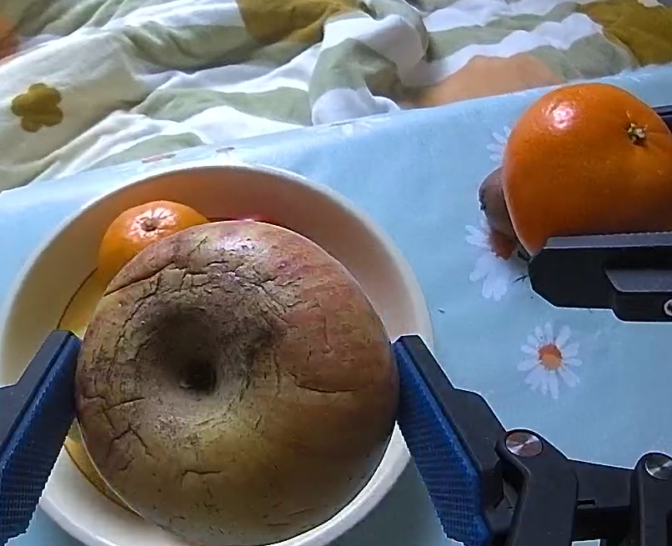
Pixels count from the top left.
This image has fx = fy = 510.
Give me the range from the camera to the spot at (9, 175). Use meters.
0.508 m.
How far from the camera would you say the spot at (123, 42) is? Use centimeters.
57.4 cm.
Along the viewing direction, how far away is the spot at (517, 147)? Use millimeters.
127 mm.
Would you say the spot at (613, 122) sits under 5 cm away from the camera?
Nope.
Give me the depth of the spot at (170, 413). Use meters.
0.089 m.
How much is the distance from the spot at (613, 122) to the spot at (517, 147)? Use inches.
1.1 in.
